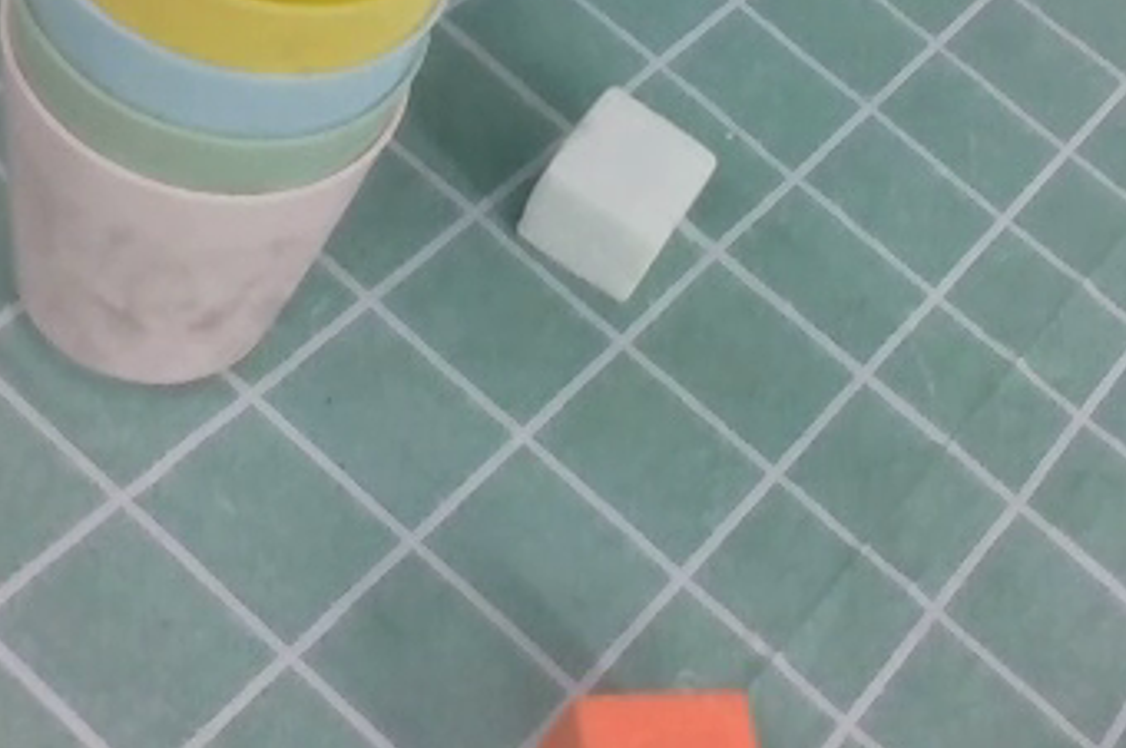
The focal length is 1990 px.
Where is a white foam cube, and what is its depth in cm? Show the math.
Pixel: (624, 173)
Edges: (567, 266), (663, 119)
Apparent size = √((663 - 567)² + (266 - 119)²) = 176 px
True size ≈ 4.4 cm
Distance = focal length × true size / apparent size = 1990 × 4.4 / 176 = 49.8 cm
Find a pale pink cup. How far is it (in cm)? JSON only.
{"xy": [147, 279], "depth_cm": 40.9}
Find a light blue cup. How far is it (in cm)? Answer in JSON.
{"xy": [206, 97], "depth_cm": 35.3}
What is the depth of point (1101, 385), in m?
0.55
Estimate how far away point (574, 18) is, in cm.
55.9
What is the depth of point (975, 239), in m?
0.56
